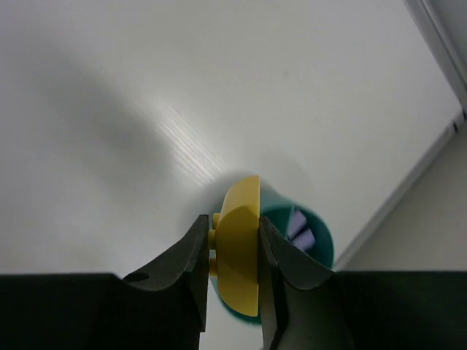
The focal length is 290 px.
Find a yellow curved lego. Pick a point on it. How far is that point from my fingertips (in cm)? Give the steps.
Where the fingertips would meet: at (233, 220), depth ≈ 14.9 cm
Yellow curved lego: at (236, 235), depth ≈ 12.9 cm
Forward = object depth - fingertip depth = 12.9 - 14.9 = -2.0 cm
Right of the fingertips ≈ 0.2 cm
Down from the fingertips ≈ 0.4 cm
Distance = √(forward² + right² + down²) = √((-2.0)² + 0.2² + 0.4²) = 2.0 cm
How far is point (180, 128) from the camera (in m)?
0.355
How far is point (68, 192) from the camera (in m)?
0.329
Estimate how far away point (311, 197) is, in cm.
43.1
